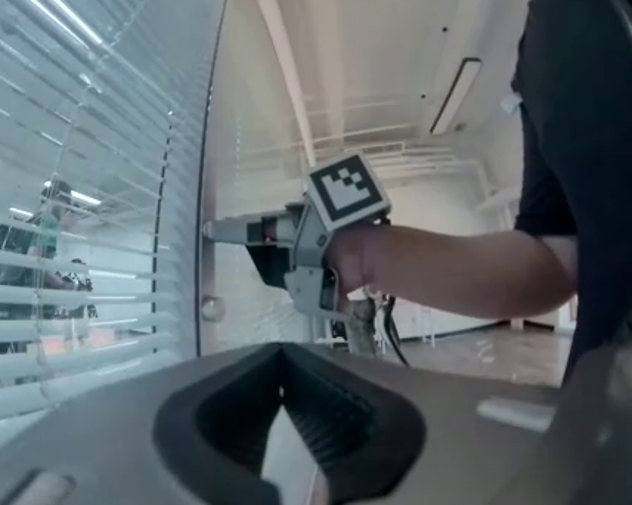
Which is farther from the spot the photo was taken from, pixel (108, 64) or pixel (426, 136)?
pixel (426, 136)
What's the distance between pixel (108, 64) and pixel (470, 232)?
roughly 4.36 m
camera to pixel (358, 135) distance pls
roughly 3.32 m
